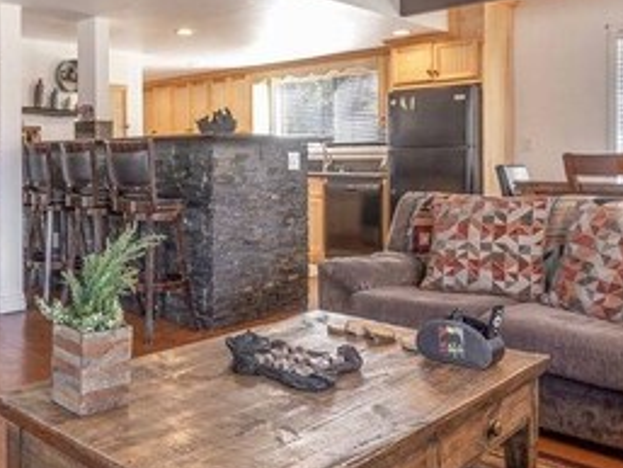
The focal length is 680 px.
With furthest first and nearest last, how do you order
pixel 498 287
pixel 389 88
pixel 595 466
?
pixel 389 88 > pixel 498 287 > pixel 595 466

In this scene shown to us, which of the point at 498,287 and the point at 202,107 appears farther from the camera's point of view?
the point at 202,107

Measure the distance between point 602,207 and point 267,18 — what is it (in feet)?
10.3

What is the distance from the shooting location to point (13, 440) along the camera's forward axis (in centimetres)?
148

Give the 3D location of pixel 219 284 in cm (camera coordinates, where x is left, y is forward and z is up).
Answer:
(59, 416, -30)

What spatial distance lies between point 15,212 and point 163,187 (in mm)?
1164

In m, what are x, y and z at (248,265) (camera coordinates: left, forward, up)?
(0.43, 4.36, -0.19)

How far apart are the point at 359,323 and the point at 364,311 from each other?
2.64 feet

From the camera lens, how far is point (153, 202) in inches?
152

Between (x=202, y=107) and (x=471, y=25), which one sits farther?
(x=202, y=107)

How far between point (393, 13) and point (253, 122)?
302 cm

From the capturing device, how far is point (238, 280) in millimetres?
4294

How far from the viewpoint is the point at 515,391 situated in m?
1.93

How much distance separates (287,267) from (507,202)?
1.79 m

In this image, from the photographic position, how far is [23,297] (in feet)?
15.0

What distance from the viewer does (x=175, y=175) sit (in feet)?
13.9

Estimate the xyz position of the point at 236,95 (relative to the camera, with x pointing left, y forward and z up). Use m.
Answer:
(0.96, 8.30, 1.72)

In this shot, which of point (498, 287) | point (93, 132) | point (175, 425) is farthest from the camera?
point (93, 132)

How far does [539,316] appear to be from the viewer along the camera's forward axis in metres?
2.73

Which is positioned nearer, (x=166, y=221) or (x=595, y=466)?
(x=595, y=466)

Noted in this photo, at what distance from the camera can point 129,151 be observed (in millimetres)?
3870

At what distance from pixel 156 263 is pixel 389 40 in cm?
353

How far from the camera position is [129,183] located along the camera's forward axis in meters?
3.95
